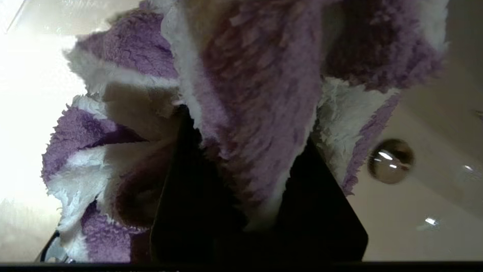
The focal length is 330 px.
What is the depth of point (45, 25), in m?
0.327
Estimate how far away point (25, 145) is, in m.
0.338
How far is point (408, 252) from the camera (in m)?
0.520
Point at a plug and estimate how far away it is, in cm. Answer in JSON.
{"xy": [390, 160], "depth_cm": 48.7}
